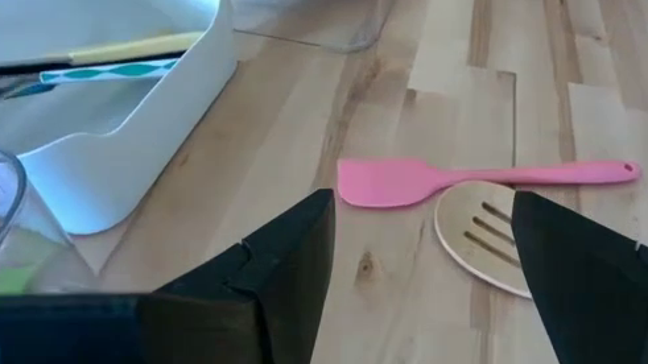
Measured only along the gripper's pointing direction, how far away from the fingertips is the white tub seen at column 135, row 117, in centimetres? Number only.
13.0

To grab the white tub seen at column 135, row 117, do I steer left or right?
left

